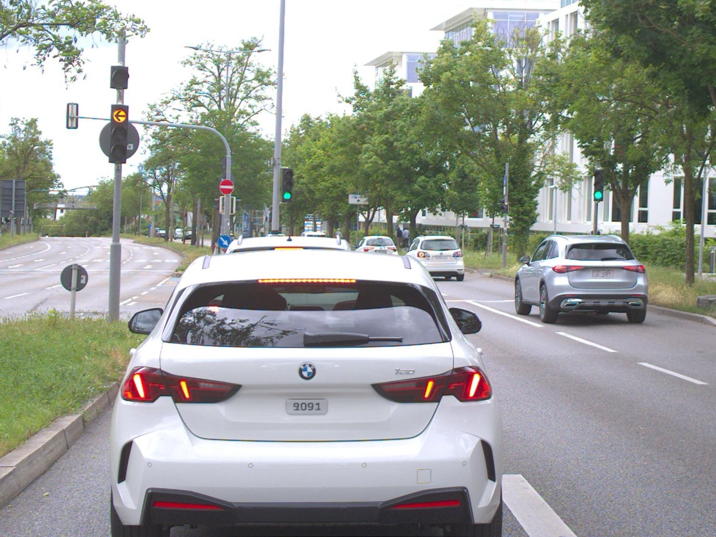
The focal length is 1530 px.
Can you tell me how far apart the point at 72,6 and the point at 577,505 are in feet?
29.1

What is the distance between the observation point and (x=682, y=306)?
104 ft

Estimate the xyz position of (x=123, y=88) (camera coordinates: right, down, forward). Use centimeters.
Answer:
(-341, -259, 2224)

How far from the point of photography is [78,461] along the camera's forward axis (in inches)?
419

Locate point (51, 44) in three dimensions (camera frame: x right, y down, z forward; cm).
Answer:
(-330, -239, 1645)

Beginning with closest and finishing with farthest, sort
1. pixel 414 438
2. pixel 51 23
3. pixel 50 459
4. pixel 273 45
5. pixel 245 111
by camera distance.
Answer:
pixel 414 438 < pixel 50 459 < pixel 51 23 < pixel 245 111 < pixel 273 45

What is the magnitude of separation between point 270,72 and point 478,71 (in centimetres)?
1804

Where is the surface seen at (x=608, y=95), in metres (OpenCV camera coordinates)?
(6.32, -4.31, 38.68)

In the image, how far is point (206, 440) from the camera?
6.56 m

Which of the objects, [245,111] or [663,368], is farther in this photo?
[245,111]

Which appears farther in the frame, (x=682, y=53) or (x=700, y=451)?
(x=682, y=53)

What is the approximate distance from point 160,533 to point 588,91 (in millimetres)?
33492

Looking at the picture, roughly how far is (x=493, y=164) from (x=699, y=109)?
99.4ft

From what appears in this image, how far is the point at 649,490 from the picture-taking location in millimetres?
9560

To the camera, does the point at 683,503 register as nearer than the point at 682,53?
Yes

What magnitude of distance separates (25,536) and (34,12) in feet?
25.1

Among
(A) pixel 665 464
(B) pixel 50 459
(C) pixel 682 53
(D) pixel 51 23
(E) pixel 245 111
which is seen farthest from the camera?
(E) pixel 245 111

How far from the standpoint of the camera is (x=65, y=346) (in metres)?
16.6

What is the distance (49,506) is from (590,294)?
62.2 feet

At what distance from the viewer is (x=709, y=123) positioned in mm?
34833

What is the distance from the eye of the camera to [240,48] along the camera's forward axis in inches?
3090

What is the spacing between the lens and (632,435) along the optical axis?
485 inches

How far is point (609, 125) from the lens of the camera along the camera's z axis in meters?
37.8
